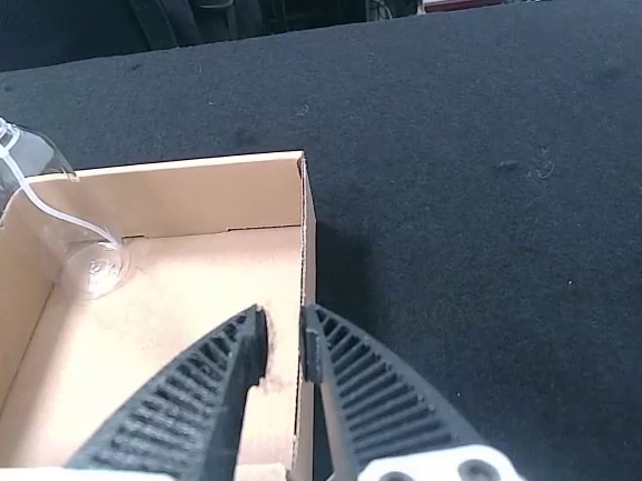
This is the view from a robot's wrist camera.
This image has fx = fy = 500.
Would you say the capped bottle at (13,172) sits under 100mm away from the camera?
Nope
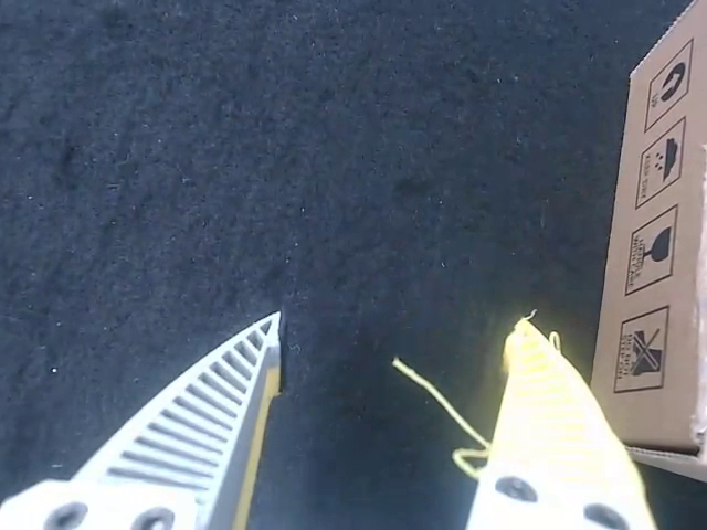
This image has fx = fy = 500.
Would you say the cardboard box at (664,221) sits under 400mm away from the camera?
Yep
